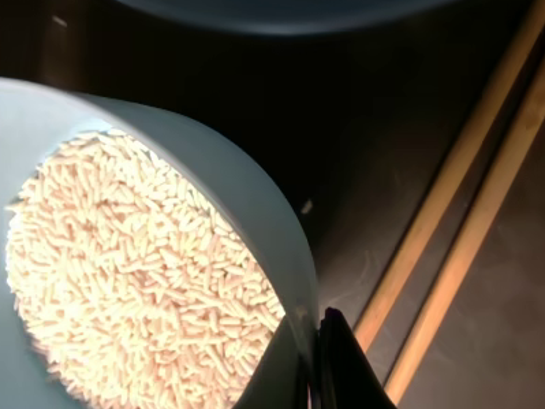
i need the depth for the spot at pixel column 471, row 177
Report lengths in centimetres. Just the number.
13.5
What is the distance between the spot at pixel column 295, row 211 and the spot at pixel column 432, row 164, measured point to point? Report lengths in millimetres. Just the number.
49
